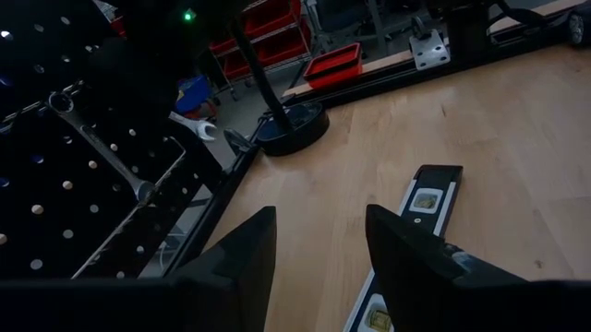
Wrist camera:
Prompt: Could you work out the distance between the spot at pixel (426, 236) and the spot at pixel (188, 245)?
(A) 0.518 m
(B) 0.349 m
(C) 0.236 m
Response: B

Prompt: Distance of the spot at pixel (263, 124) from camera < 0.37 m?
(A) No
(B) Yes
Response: A

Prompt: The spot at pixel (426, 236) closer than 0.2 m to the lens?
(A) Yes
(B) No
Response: A

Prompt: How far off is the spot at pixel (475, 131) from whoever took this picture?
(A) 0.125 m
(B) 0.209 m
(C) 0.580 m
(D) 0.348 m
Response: D

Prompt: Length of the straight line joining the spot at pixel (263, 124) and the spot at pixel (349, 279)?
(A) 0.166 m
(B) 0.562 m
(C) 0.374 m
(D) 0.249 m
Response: C

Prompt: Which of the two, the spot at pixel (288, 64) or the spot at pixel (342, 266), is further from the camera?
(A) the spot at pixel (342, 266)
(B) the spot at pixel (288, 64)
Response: B

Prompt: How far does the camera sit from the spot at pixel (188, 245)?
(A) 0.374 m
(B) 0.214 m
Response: A

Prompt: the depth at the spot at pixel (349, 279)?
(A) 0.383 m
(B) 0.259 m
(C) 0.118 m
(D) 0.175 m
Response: B

